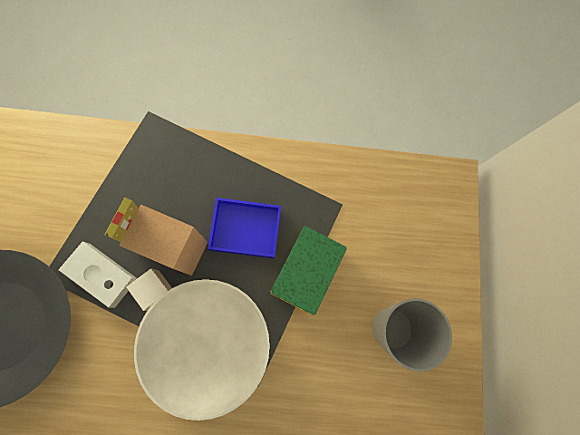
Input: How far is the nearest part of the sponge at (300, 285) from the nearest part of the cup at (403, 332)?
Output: roughly 0.08 m
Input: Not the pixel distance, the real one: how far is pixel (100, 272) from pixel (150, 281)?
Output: roughly 0.08 m
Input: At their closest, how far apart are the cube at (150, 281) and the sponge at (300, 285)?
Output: roughly 0.14 m
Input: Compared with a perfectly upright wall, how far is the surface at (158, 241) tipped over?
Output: roughly 90°
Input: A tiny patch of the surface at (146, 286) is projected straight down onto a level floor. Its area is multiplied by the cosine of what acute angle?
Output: roughly 0°
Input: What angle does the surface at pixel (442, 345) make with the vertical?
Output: roughly 8°
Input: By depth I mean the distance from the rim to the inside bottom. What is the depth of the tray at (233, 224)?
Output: roughly 0.02 m
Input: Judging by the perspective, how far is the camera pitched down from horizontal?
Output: roughly 77°
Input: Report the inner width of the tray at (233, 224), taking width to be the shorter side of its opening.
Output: roughly 0.07 m
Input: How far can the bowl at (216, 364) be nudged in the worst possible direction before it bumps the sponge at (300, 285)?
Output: roughly 0.03 m
